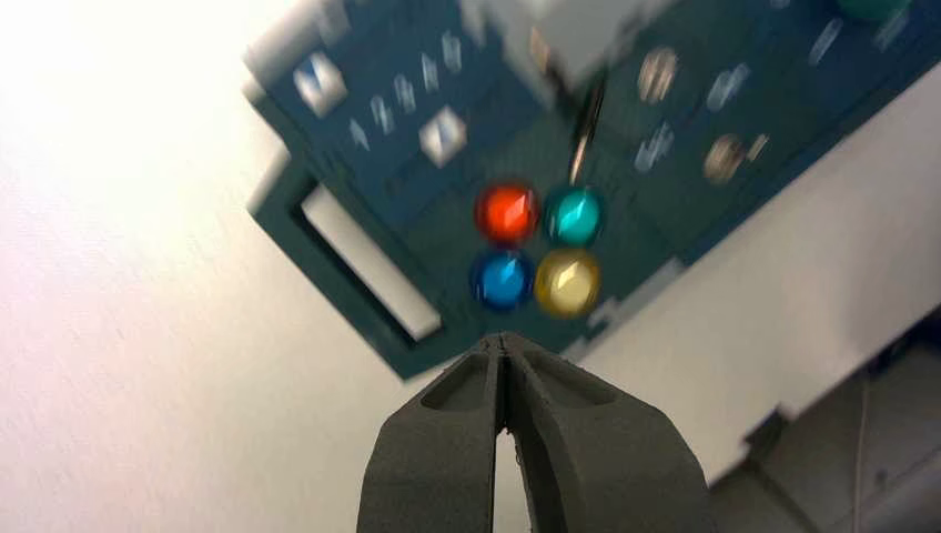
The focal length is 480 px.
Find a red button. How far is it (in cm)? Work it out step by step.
Position in the image: (507, 205)
Opposite edges: (475, 214), (537, 214)
Size in pixels = 537 - 475 = 62 px
True size ≈ 3.0 cm
Depth = focal length · true size / size in pixels = 480 · 3.0 / 62 = 23.2 cm
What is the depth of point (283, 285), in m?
0.329
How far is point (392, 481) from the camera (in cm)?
7.0
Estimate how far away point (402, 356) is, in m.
0.249
